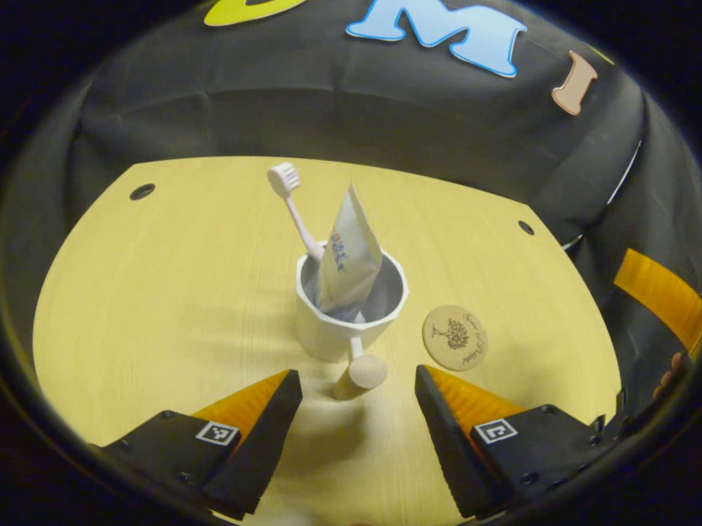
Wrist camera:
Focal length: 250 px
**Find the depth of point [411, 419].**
23.9 cm.

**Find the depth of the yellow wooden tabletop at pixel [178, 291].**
29.9 cm.

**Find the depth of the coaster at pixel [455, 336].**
33.0 cm.

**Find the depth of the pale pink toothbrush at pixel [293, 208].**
20.0 cm.

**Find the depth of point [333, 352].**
24.4 cm.

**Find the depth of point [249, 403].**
9.8 cm.

